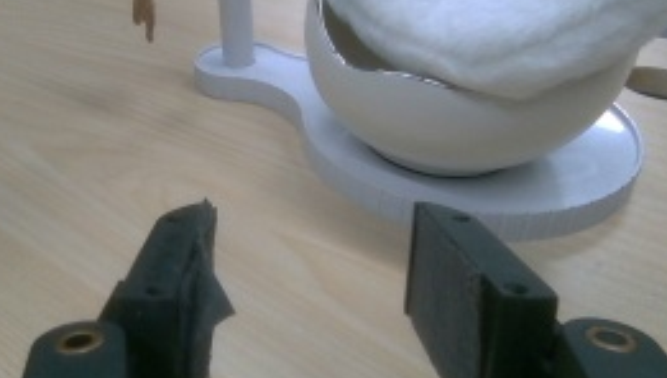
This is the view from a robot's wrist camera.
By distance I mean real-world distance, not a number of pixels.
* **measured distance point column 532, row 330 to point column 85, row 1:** 20.2 in
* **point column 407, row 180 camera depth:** 10.0 in
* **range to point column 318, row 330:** 7.9 in
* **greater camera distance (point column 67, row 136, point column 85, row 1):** point column 85, row 1
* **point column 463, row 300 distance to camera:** 3.3 in
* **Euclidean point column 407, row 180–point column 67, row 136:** 7.5 in
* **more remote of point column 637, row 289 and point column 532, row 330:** point column 637, row 289
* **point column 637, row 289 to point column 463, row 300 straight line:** 6.8 in
